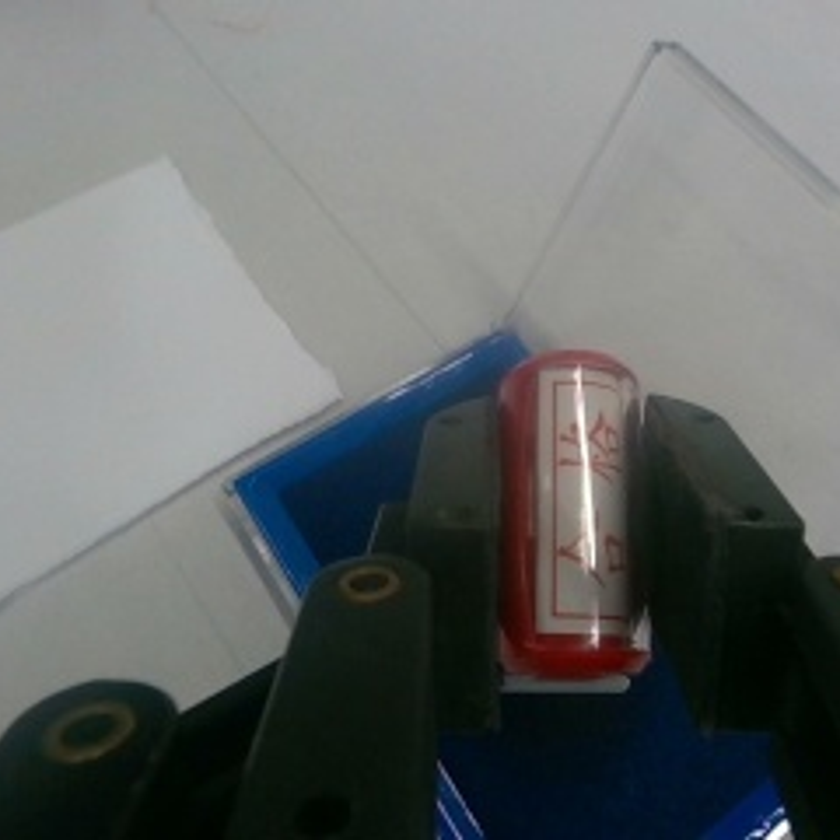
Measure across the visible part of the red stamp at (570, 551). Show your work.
Actual size ≈ 4.1 cm
Opposite edges: (568, 351), (572, 680)
Size in pixels = √((572 - 568)² + (680 - 351)²) = 329 px
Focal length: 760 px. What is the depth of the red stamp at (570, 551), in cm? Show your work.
Depth = focal length × actual size / size in pixels = 760 × 4.1 / 329 = 9.5 cm
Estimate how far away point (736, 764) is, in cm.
16.4
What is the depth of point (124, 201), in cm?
24.0
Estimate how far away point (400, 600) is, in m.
0.068
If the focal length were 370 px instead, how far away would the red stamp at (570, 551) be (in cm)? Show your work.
Depth = focal length × actual size / size in pixels = 370 × 4.1 / 329 = 4.6 cm
